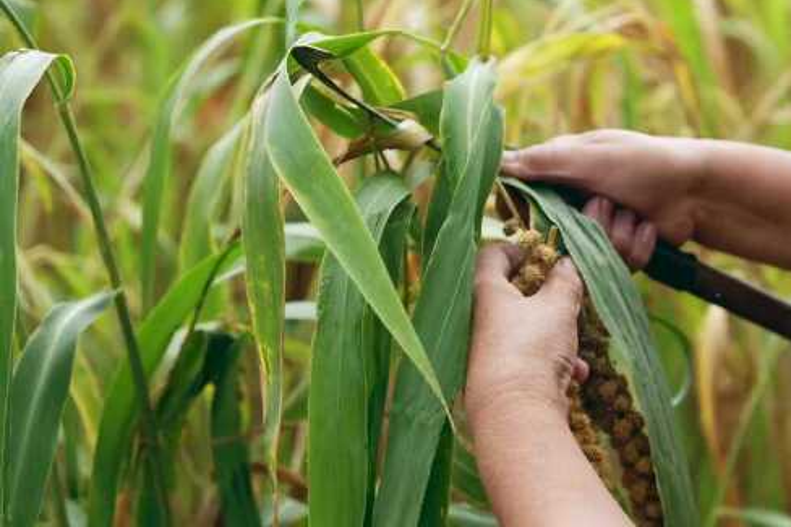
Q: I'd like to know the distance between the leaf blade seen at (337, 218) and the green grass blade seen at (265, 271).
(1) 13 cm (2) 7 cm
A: 2
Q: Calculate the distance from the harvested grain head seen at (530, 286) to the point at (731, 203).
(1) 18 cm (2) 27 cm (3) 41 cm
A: 2
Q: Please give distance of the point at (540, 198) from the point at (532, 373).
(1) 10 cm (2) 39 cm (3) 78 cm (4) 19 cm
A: 4
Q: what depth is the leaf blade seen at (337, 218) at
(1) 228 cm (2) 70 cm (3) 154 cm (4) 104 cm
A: 3
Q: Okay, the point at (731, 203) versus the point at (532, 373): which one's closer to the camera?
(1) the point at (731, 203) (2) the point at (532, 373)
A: 2
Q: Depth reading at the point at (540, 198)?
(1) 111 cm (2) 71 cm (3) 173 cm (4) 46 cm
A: 3
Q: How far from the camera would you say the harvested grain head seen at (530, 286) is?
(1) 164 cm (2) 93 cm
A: 1
